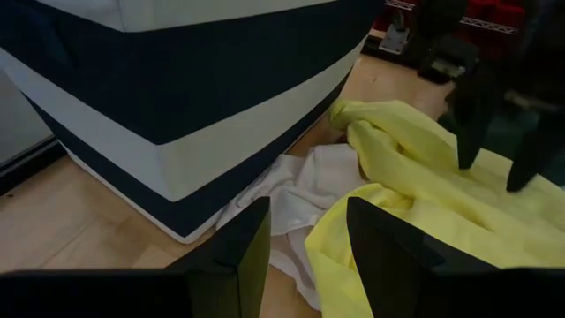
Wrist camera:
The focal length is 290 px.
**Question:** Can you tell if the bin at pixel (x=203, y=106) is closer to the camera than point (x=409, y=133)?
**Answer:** yes

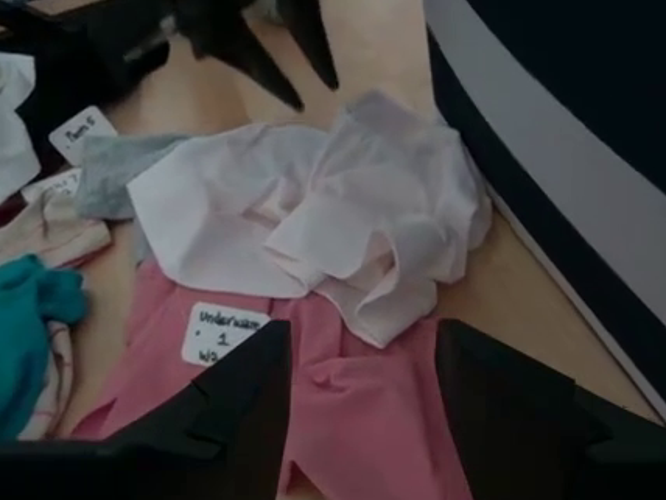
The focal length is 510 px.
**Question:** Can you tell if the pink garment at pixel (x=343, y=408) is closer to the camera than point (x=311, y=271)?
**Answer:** yes

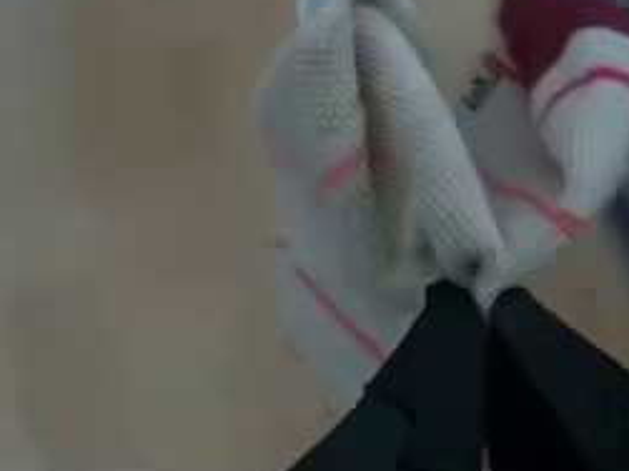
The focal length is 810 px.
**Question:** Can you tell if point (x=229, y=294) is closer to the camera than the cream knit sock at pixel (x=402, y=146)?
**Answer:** no

